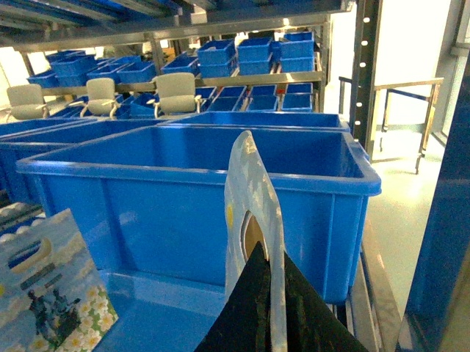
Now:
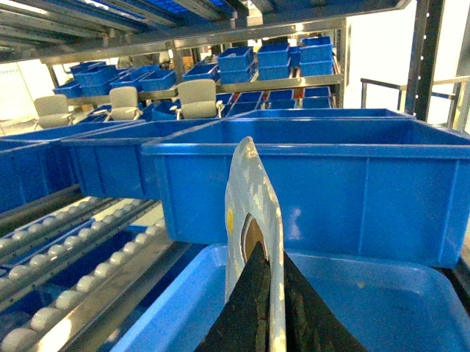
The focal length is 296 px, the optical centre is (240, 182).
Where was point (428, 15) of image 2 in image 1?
[368, 20]
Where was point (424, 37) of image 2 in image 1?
[364, 43]
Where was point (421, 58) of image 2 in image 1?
[362, 65]
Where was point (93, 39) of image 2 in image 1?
[34, 32]
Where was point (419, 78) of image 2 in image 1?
[359, 86]
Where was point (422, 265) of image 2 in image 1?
hidden
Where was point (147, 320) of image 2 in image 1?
out of view
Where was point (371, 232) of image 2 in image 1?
hidden
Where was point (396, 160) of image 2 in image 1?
hidden
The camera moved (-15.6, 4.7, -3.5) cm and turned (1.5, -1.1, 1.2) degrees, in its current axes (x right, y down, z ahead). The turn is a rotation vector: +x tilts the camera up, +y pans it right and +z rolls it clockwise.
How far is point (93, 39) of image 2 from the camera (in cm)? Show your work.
Same point in image 1: (34, 32)
Lens distortion: small
Without the rotation = (34, 32) rotated by (-1.5, 1.1, -1.2) degrees = (42, 48)
Shift in x = 42 − 93 = -51 px
Pixels from centre = 42 − 240 = -198 px
Depth = (focal length × move right − pixels from centre × move ahead) / shift = (296 × (-15.6) − (-198) × (-3.5)) / (-51) = (-4617.6 − 693) / (-51) = -5310.6 / (-51) = 104.1 cm
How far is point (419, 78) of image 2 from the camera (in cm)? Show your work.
Same point in image 1: (359, 86)
Lens distortion: small
Without the rotation = (359, 86) rotated by (-1.5, 1.1, -1.2) degrees = (363, 91)
Shift in x = 363 − 419 = -56 px
Pixels from centre = 363 − 240 = 123 px
Depth = (focal length × move right − pixels from centre × move ahead) / shift = (296 × (-15.6) − 123 × (-3.5)) / (-56) = (-4617.6 − (-430.5)) / (-56) = -4187.1 / (-56) = 74.8 cm
